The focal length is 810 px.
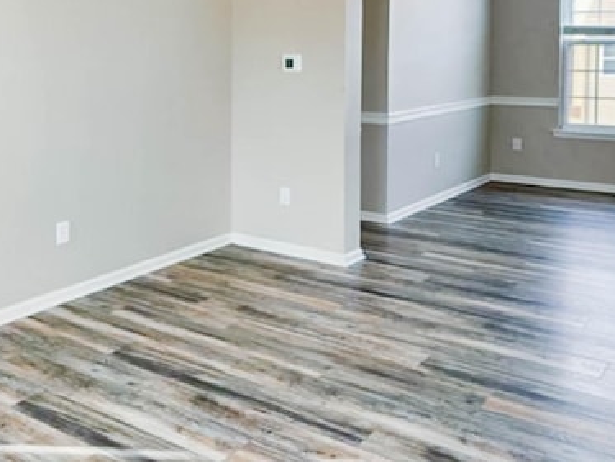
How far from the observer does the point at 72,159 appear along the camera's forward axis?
420cm

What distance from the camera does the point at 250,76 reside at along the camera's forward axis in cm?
533

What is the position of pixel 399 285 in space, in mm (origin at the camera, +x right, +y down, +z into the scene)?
(524, 314, 4749)

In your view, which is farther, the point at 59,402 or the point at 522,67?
the point at 522,67

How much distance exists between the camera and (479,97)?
26.2ft

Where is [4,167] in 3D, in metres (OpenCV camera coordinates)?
(-1.47, -0.30, 3.81)

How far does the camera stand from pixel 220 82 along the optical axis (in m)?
5.29

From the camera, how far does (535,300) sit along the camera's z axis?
179 inches

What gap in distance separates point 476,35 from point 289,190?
335 cm

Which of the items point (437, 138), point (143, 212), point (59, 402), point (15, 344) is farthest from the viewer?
point (437, 138)

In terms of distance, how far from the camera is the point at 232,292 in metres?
4.52

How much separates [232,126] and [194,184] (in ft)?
1.77

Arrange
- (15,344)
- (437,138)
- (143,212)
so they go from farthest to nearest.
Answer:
(437,138) → (143,212) → (15,344)

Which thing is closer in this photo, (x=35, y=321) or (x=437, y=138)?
(x=35, y=321)

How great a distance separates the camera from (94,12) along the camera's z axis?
165 inches

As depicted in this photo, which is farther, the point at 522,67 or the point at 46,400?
the point at 522,67

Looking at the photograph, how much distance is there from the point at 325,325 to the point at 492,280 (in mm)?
1319

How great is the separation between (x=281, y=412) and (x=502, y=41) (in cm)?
599

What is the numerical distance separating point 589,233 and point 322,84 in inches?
97.1

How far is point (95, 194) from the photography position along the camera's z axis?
173 inches

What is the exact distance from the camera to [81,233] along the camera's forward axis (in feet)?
14.2

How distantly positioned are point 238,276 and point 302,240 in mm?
630

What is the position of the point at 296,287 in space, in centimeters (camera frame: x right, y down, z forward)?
(-7, 32, 467)
